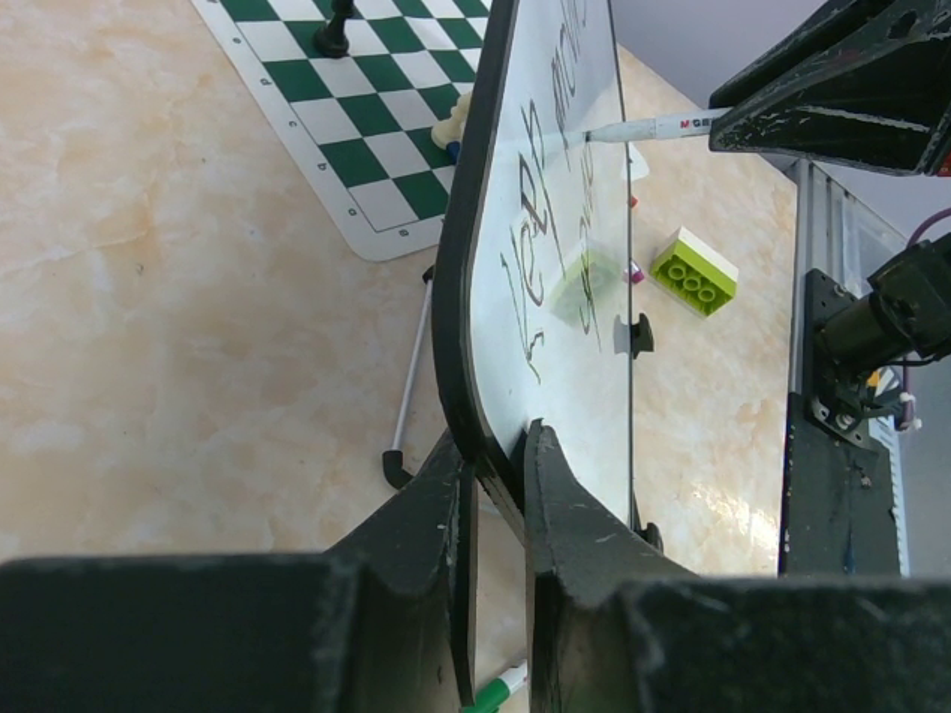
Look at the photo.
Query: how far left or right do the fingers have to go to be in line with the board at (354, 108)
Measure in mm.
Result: Left by 103 millimetres
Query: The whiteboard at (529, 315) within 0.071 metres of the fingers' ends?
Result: Yes
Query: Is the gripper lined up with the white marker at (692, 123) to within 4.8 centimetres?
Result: No
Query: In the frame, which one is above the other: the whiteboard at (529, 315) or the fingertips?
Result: The whiteboard at (529, 315)
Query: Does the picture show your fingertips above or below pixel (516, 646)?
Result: Above
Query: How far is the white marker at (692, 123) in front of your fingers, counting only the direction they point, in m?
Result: About 0.170 metres
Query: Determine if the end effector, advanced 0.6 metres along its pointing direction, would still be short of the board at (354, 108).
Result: No
